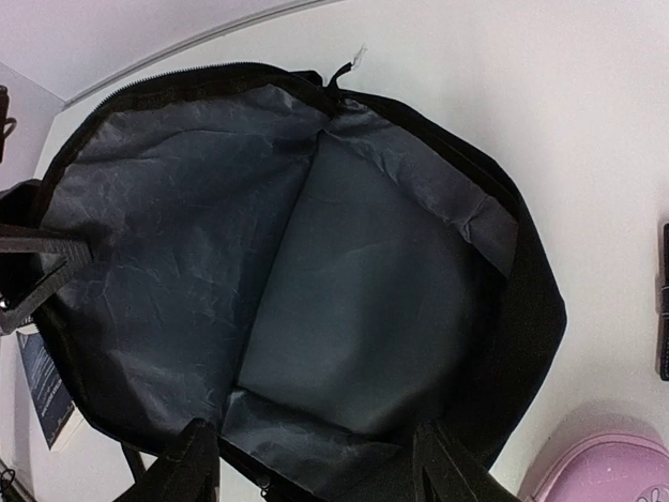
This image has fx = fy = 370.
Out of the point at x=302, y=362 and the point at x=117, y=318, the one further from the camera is the point at x=302, y=362.
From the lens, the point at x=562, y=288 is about 210 millimeters away.
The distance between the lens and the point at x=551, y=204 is 225 millimeters.
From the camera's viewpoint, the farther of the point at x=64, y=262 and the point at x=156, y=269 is the point at x=156, y=269.
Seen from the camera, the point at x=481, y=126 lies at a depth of 256 millimeters.
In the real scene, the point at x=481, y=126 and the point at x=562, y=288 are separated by 133 millimeters, point to point.
